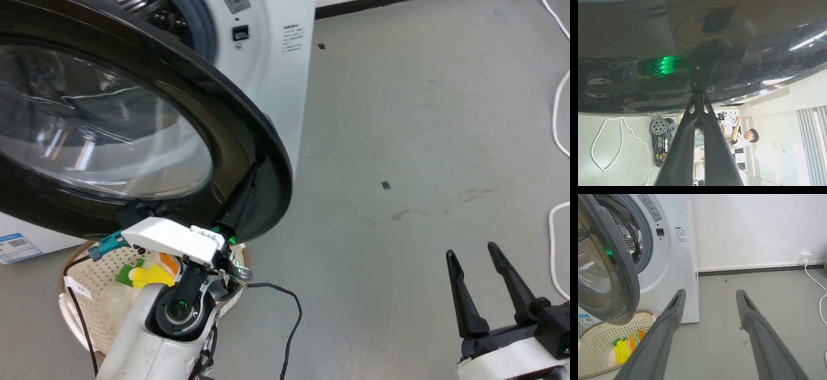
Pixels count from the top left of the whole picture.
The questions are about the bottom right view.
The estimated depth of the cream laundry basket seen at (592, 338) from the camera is 0.544 meters.
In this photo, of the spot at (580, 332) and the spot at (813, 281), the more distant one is the spot at (813, 281).
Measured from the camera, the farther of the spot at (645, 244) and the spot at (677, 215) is the spot at (645, 244).
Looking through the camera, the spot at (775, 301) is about 0.800 meters away.
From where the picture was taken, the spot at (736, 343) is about 0.596 meters away.
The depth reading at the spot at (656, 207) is 0.384 meters.
